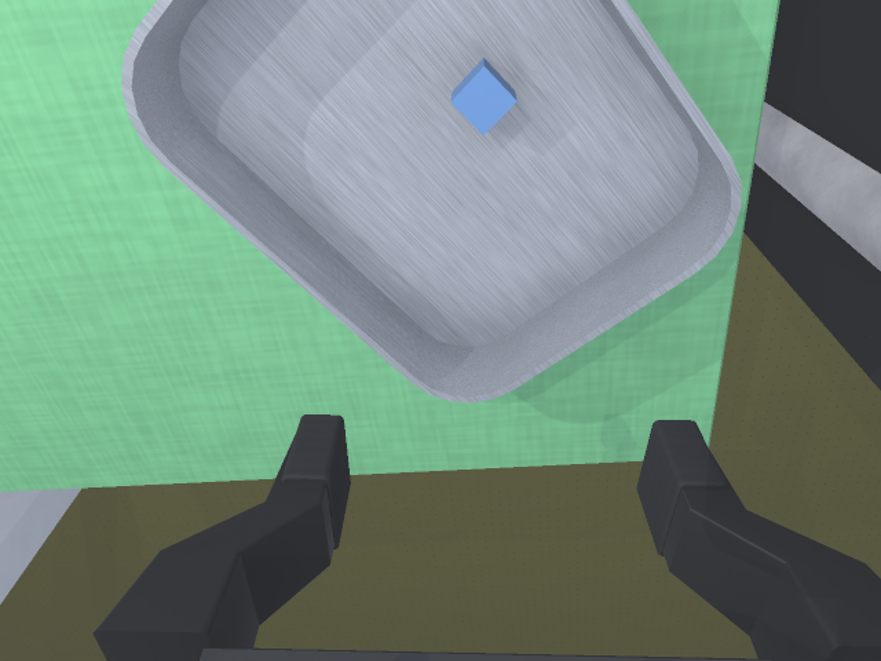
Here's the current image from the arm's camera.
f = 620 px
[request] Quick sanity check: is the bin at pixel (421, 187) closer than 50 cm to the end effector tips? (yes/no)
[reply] Yes
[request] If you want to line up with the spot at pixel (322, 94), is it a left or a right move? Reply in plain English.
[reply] Confirmed: left.
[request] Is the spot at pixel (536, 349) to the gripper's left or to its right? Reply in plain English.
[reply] My answer: right.
